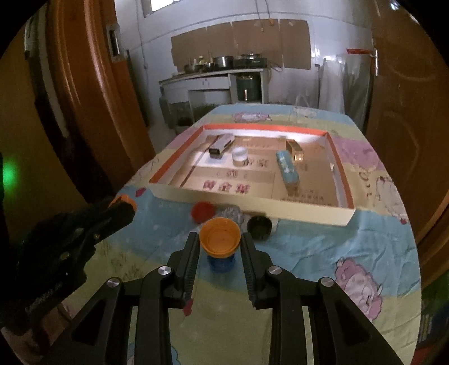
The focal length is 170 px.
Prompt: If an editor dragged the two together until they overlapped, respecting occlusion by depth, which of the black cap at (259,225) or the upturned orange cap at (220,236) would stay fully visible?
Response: The upturned orange cap.

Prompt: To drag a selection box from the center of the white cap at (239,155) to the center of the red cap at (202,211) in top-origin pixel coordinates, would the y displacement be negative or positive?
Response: Positive.

